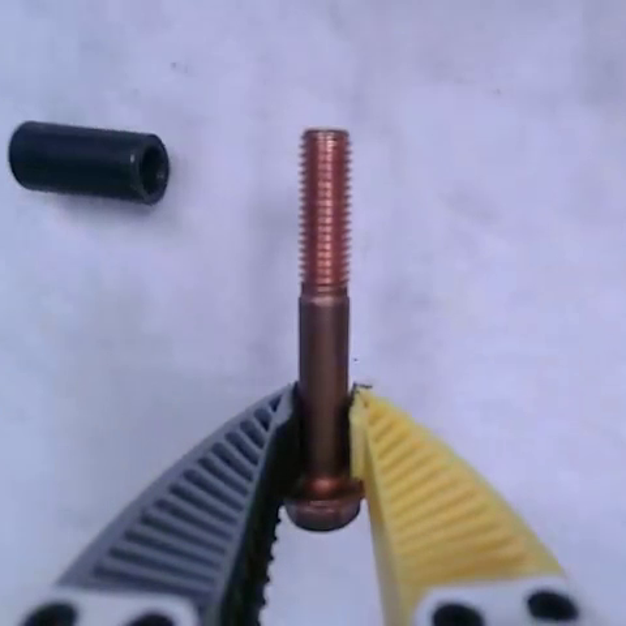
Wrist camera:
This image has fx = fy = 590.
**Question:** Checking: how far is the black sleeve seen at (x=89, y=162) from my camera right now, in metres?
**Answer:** 0.15 m, roughly.

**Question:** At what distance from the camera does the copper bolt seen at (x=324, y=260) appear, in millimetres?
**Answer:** Roughly 114 mm from the viewpoint.

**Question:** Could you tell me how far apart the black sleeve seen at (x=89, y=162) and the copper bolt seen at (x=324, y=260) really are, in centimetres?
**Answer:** Straight line: 7 cm.

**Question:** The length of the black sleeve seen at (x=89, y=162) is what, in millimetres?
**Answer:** My estimate is 39 mm.

